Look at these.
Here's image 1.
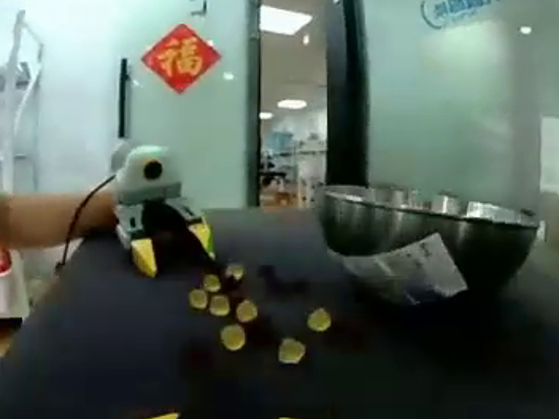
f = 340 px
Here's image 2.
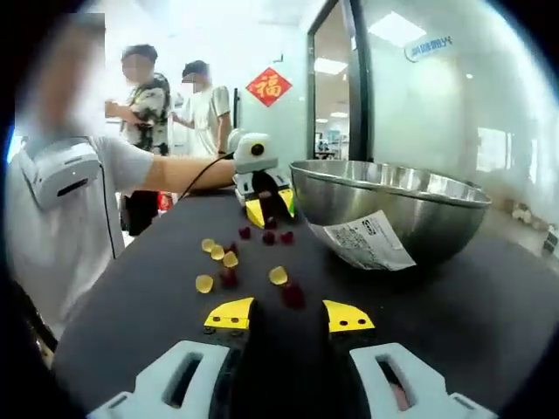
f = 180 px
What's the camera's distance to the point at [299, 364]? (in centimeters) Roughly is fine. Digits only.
8
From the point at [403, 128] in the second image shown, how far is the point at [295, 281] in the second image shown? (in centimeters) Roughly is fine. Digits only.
72
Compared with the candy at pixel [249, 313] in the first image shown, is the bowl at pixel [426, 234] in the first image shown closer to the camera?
Yes.
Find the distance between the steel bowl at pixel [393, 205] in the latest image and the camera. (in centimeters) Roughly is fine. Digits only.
8
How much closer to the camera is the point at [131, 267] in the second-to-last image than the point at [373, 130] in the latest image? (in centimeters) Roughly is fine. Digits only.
44
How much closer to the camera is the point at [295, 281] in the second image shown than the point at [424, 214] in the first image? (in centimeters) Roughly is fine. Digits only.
4
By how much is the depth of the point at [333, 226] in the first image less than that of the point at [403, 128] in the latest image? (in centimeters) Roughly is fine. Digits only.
30
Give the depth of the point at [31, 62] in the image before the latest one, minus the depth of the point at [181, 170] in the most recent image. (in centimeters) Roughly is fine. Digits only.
117
